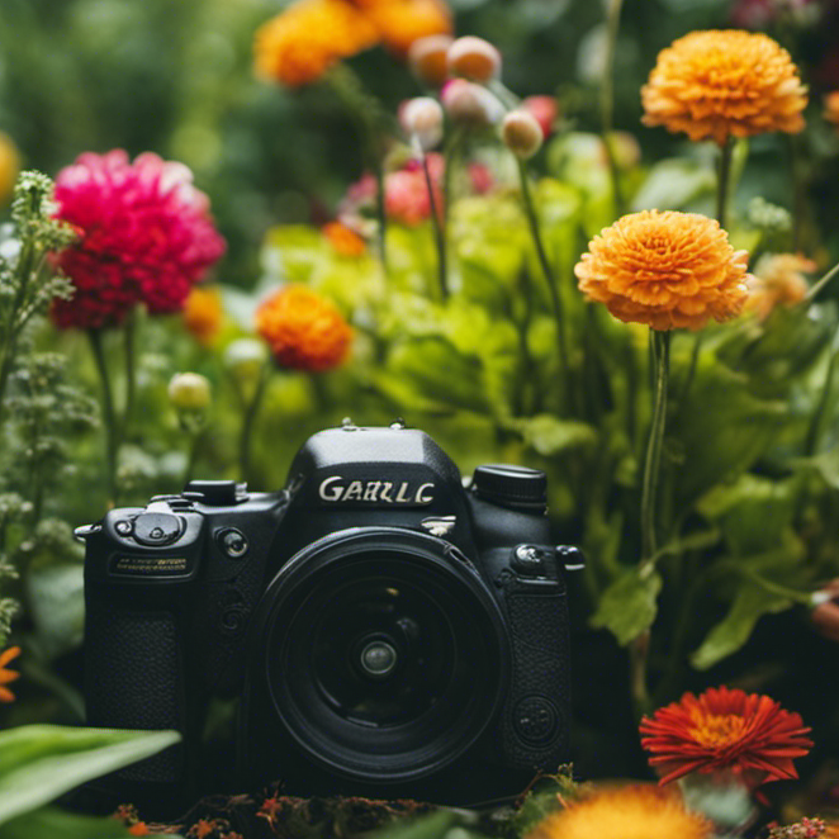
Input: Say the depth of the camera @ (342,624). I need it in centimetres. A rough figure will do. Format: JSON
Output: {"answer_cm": 52}
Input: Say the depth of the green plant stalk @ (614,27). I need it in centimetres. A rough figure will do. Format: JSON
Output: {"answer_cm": 57}
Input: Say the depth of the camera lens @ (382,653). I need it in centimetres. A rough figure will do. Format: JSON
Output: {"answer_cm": 52}
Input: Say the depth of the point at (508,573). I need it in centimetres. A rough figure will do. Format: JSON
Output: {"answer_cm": 52}
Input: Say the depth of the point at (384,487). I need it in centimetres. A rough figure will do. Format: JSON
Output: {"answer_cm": 51}
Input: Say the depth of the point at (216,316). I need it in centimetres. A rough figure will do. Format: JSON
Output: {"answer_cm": 71}
